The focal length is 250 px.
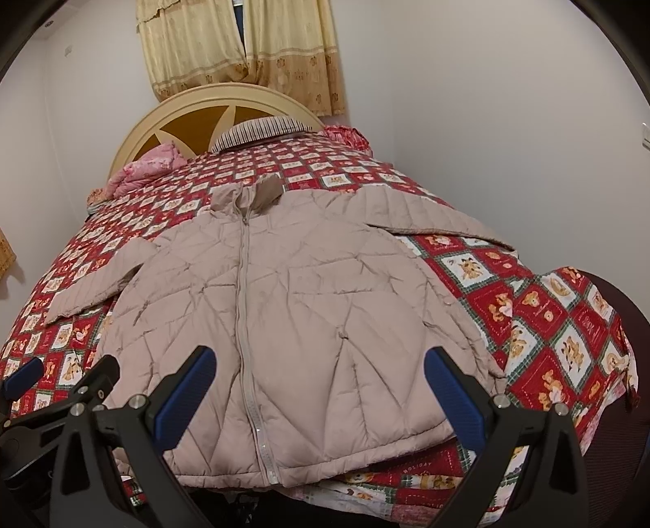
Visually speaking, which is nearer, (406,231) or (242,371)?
(242,371)

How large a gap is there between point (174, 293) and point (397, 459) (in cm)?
36.1

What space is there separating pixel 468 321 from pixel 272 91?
1953mm

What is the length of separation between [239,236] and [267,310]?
0.25 m

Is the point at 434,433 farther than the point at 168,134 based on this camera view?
No

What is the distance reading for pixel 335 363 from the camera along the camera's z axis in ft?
0.71

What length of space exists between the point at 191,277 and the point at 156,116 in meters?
1.85

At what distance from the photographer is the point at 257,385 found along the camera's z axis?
0.21 m

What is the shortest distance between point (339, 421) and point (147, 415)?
0.543 feet

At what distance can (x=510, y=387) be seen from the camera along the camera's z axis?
0.18m

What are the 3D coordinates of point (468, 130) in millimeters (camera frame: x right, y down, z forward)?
(874, -815, 1166)

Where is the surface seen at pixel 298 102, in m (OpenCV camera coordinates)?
(-0.197, -1.255, 1.631)

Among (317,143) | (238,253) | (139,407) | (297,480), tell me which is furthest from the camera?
(317,143)

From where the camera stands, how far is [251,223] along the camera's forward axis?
524 mm

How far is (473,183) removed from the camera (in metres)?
1.30

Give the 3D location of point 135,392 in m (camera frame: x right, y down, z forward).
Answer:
(-0.208, 0.139, 0.186)

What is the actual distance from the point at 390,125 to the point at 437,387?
2.32m

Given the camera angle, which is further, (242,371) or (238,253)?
(238,253)

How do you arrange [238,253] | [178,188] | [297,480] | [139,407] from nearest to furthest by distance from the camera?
[139,407] < [297,480] < [238,253] < [178,188]

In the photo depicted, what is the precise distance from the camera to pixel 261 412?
18.9 cm

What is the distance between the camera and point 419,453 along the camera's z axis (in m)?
0.18

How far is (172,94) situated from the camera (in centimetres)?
131.2

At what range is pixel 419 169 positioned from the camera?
1.82m
